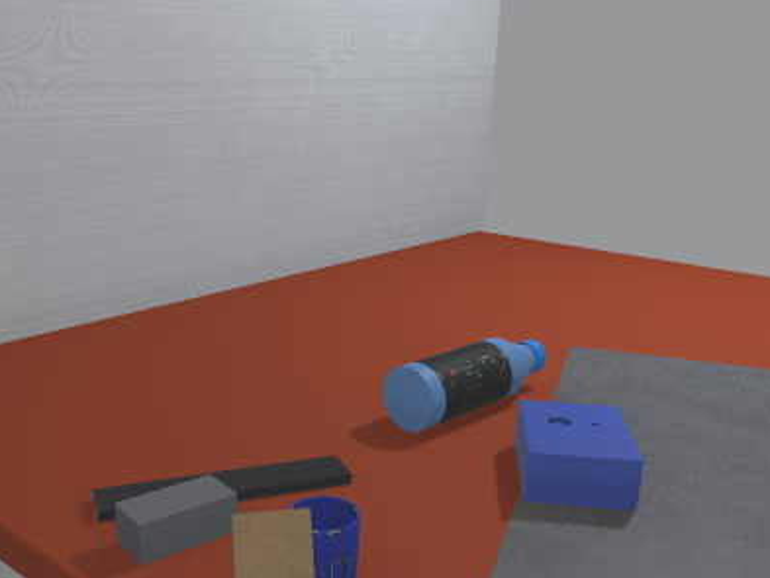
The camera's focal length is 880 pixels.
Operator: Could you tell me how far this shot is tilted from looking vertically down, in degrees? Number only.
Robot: 76
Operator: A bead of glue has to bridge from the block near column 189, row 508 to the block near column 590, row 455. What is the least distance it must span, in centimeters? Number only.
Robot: 19.5
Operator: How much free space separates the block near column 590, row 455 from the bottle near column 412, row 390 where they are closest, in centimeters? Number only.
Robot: 4.6
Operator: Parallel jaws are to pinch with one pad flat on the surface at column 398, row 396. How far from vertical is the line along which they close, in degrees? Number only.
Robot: 90
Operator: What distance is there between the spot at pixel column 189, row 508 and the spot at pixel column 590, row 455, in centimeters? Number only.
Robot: 26.5
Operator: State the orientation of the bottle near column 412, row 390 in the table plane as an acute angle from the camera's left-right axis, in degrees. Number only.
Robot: 46
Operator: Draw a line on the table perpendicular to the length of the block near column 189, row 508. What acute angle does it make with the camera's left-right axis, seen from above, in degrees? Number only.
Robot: 48
